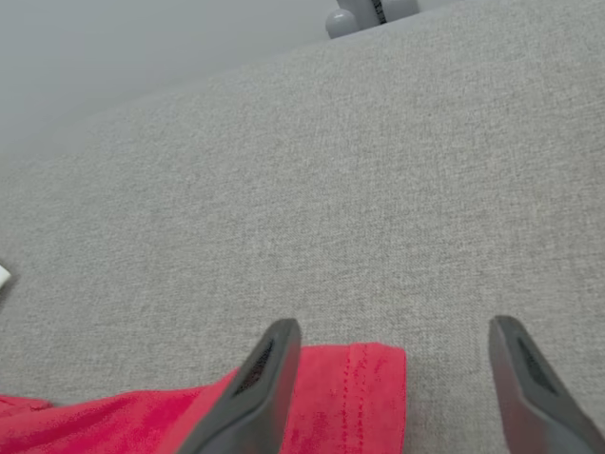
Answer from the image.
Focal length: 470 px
Answer this for the image: the surface at x=588, y=374 closer to the camera than the surface at x=595, y=22? Yes or no?
yes
How far into the scene is the surface at x=88, y=277, counting from the camera, in cm? Just the number.
26.6
What's the distance from my viewpoint to the surface at x=470, y=272, in cm? Just the number.
16.4
